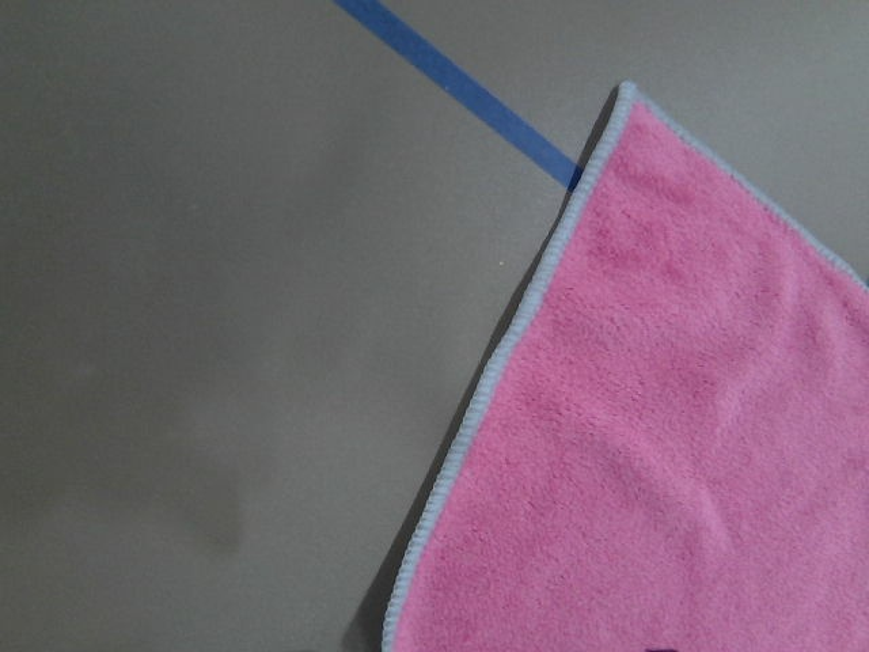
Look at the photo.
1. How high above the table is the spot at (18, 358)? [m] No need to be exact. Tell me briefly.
Measured up from the table, the spot at (18, 358) is at 0.00 m.
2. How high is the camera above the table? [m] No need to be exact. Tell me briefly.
The camera is 0.20 m above the table.
